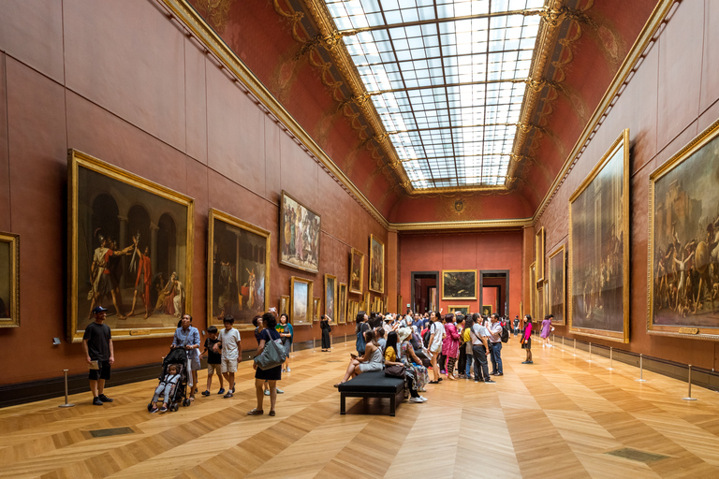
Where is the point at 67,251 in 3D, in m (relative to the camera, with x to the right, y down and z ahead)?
(-5.03, 0.20, 8.99)

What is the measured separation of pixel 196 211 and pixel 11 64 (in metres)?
5.84

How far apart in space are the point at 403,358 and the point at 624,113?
393 inches

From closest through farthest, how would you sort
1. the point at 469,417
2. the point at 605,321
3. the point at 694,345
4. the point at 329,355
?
the point at 469,417 → the point at 694,345 → the point at 605,321 → the point at 329,355

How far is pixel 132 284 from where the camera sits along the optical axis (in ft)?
35.2

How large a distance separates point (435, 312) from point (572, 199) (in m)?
11.4

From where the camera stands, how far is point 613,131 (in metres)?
16.3

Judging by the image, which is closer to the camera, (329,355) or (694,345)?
(694,345)

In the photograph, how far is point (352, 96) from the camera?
22.9m

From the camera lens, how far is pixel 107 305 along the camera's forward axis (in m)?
9.90

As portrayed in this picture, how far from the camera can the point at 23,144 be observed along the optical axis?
328 inches

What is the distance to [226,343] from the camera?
975 centimetres

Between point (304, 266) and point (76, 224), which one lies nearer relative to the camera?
point (76, 224)

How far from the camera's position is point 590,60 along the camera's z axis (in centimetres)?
1719

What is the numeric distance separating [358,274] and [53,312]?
2240 centimetres

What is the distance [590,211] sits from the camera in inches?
719

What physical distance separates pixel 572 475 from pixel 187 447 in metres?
4.22

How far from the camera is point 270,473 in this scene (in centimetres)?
519

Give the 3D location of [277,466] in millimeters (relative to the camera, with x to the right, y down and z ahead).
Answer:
(-852, 2362, 5430)

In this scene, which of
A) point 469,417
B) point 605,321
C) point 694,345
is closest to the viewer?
point 469,417

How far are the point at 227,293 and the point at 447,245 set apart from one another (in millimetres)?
29775

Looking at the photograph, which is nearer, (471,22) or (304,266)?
(471,22)

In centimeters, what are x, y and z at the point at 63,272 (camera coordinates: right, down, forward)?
(-512, 57, 902)
